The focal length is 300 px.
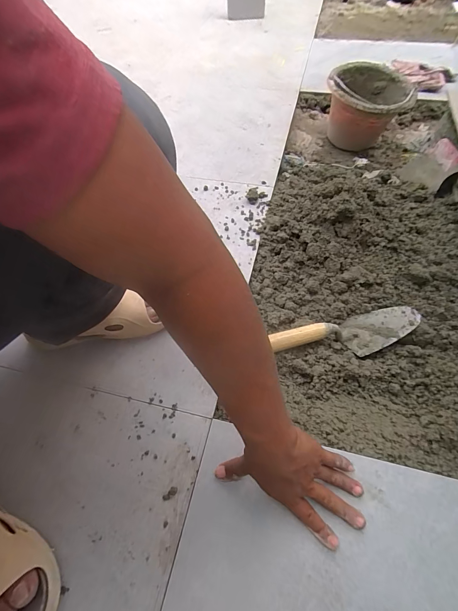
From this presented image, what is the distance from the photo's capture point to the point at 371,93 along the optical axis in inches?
38.63

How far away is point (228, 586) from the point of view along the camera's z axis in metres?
0.348

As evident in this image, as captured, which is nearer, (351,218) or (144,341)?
(144,341)

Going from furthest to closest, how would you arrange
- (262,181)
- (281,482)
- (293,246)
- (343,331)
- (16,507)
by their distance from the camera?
(262,181), (293,246), (343,331), (16,507), (281,482)

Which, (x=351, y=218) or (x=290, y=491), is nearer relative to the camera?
(x=290, y=491)

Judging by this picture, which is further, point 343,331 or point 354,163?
point 354,163

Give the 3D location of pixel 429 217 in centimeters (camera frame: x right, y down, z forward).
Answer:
(46.2, -20.2, 70.2)

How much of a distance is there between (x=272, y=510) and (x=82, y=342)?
397mm

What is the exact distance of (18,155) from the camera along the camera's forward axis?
0.126 meters

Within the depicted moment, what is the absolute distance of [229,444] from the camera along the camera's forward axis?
1.412ft

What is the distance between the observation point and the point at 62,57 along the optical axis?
12.7 cm

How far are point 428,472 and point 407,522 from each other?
7.1 centimetres

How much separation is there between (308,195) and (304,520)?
2.105 ft

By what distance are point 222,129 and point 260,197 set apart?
34.8 cm

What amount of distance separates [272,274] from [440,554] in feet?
1.561

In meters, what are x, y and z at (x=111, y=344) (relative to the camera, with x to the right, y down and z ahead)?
(-0.207, 0.069, 0.537)

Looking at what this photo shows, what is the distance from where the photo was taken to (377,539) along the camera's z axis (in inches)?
14.49

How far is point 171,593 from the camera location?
34.7cm

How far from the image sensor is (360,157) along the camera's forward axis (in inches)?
36.23

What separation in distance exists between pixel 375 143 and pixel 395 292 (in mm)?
648

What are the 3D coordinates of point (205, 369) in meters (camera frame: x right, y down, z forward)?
(-0.020, 0.055, 0.264)

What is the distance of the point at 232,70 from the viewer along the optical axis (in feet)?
3.895

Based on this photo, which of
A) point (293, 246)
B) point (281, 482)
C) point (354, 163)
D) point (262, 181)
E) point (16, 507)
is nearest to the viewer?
point (281, 482)
